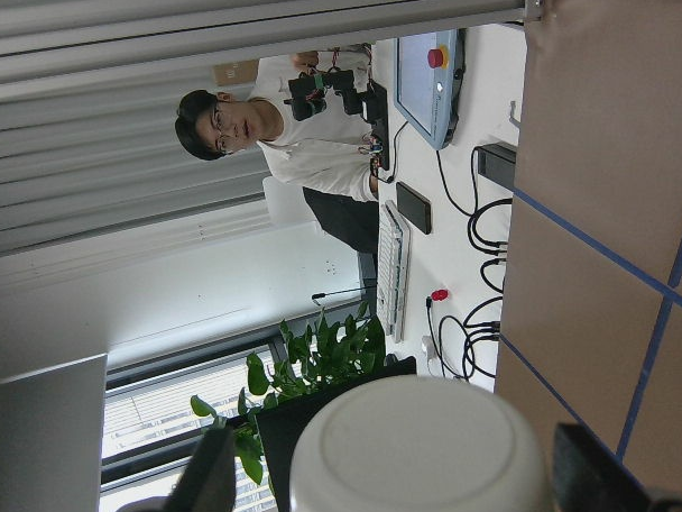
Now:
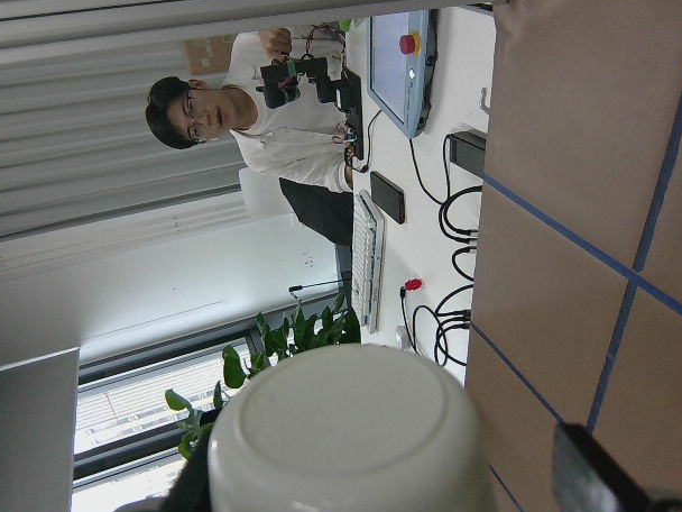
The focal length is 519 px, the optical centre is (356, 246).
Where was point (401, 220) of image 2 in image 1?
[427, 230]
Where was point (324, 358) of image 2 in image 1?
[390, 390]
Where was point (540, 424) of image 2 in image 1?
hidden
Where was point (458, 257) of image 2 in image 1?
[486, 269]
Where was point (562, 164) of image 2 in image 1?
[595, 179]
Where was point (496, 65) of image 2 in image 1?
[527, 80]
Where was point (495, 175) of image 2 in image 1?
[525, 188]
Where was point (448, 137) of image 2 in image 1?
[476, 149]
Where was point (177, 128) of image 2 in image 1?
[205, 140]
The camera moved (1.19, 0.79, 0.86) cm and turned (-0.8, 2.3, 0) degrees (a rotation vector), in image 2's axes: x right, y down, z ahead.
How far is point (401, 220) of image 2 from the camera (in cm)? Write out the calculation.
Match in image 1: (427, 230)
Lens distortion: small
Without the rotation = (427, 230) rotated by (0.8, -2.3, 0) degrees = (406, 223)
Parallax in x = 406 − 401 = 5 px, too small to triangulate
Estimated depth ≈ 110.3 cm
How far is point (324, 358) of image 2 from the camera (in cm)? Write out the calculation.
Match in image 1: (390, 390)
Lens distortion: small
Without the rotation = (390, 390) rotated by (0.8, -2.3, 0) degrees = (369, 382)
Parallax in x = 369 − 324 = 45 px
Pixels from centre = 369 − 356 = 13 px
Depth = (focal length × move right − pixels from centre × move ahead) ÷ parallax = (519 × 1.19 − 13 × 0.86) ÷ 45 = (617.61 − 11.18) ÷ 45 = 606.43 ÷ 45 = 13.5 cm
